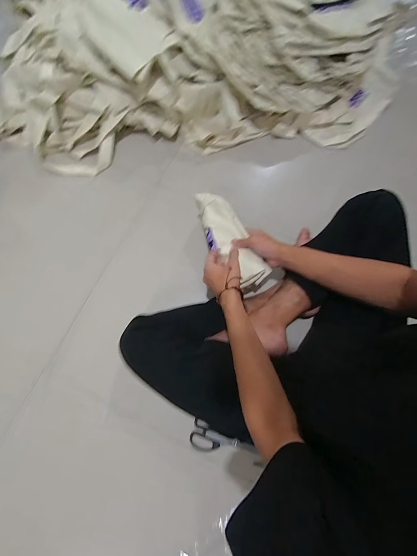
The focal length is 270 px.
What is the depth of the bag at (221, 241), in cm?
67.0
